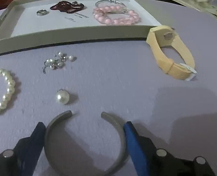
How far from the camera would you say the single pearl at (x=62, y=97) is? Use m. ~0.132 m
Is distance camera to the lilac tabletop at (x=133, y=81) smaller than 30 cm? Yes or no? yes
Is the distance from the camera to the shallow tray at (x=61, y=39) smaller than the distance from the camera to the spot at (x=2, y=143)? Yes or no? no
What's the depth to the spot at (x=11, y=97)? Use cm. ~13.0 cm
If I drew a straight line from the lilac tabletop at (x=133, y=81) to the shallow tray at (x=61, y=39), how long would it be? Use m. ~0.109 m
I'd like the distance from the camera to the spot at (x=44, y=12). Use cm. ~24.6 cm
